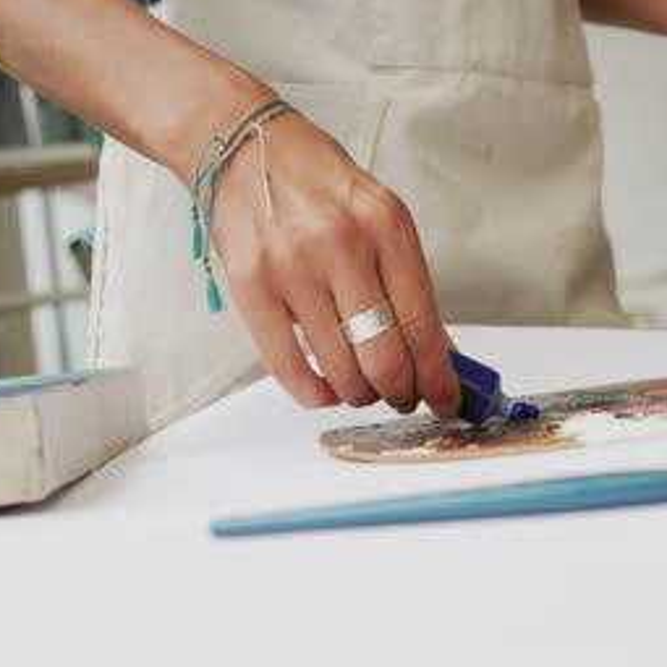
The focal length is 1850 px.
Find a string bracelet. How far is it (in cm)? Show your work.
Position in the image: (207, 184)
Edge pixels: (207, 304), (265, 103)
Span in pixels = sqrt((265 - 207)^2 + (304 - 103)^2) = 209 px
True span: about 8.3 cm
Depth = focal length * true span / span in pixels = 1850 * 8.3 / 209 = 73.5 cm
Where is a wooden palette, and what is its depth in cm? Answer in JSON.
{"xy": [634, 409], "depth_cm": 70.2}
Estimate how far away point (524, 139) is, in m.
1.04
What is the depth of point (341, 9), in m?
0.98
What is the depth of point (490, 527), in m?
0.56
